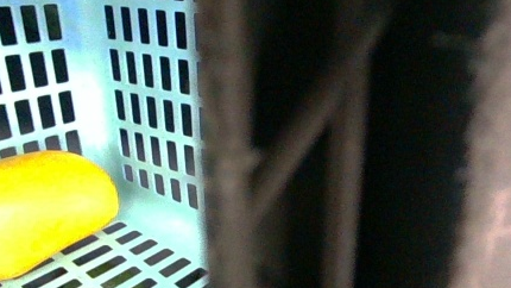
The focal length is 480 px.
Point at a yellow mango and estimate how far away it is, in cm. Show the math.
Location: (11, 212)
Endpoints: (10, 158), (34, 265)
Size in the image = sqrt((34 - 10)**2 + (265 - 158)**2) = 110 px
True size ~ 6.2 cm
Distance = focal length * true size / size in the image = 480 * 6.2 / 110 = 27.1 cm
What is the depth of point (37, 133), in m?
0.299
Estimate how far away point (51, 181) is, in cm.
27.3
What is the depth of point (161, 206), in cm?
33.2
